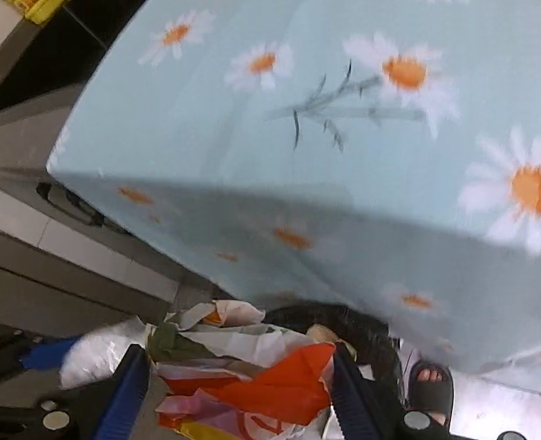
> In the actual world, the spot at pixel (110, 132) is how far from the spot at pixel (154, 297)?
A: 96 centimetres
B: 235 centimetres
C: 150 centimetres
A
> Depth to the spot at pixel (154, 297), please.
A: 202 centimetres
B: 108 centimetres
C: 57 centimetres
D: 380 centimetres
B
> Given the spot at pixel (24, 168) and the spot at pixel (258, 349), return the one closer to the camera.
A: the spot at pixel (258, 349)
B: the spot at pixel (24, 168)
A
> Which is closer to the camera if you compare the spot at pixel (9, 38) and the spot at pixel (460, 268)?
A: the spot at pixel (9, 38)
B: the spot at pixel (460, 268)
B
> Which is the far one, the spot at pixel (17, 196) or the spot at pixel (110, 132)?
A: the spot at pixel (110, 132)
B: the spot at pixel (17, 196)
B
